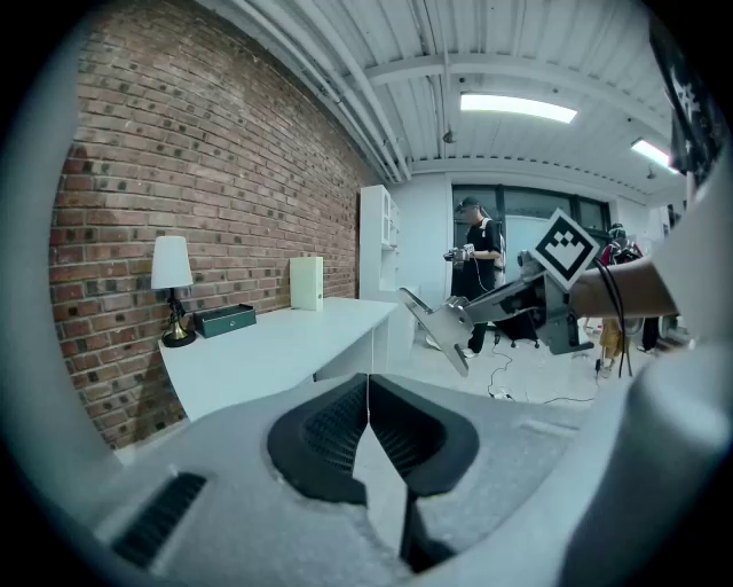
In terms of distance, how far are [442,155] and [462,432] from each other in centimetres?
353.2

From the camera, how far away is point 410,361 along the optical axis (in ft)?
6.009

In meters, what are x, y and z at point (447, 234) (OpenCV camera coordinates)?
(1.346, -0.946, 2.666)

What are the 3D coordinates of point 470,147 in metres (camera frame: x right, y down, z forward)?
(1.658, -2.305, 2.050)

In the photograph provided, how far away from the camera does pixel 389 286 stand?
2284 mm

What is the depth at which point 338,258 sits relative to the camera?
5.393ft

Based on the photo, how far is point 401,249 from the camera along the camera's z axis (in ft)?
9.651

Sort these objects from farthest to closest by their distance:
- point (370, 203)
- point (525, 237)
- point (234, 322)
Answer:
1. point (525, 237)
2. point (370, 203)
3. point (234, 322)

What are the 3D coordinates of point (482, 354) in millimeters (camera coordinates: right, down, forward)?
(1453, 800, 1862)

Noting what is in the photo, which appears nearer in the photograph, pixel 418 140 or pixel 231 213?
pixel 231 213

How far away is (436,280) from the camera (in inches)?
109.68

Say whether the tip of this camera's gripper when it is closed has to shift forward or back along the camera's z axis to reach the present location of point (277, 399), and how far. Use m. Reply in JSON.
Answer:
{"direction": "back", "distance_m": 0.040}

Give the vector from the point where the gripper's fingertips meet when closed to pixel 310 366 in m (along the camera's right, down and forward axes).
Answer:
(-0.157, 0.149, 0.322)

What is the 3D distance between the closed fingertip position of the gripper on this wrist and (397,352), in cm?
191.8

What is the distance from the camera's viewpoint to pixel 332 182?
4.707 feet

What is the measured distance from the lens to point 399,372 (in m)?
1.635

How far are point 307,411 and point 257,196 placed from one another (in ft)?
3.613

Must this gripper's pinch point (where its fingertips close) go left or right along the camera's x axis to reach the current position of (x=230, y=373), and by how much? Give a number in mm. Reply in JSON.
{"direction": "left", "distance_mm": 354}

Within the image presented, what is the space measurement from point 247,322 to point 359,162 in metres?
2.178

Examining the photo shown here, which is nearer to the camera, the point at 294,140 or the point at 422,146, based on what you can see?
the point at 294,140

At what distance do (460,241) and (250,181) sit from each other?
3032 mm

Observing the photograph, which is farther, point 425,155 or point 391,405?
point 425,155

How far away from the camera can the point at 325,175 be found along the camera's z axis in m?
1.335

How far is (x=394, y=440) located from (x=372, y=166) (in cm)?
296.6

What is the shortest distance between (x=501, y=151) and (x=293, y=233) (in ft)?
11.171

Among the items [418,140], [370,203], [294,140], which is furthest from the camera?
[418,140]

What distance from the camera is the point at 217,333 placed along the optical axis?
1.807ft
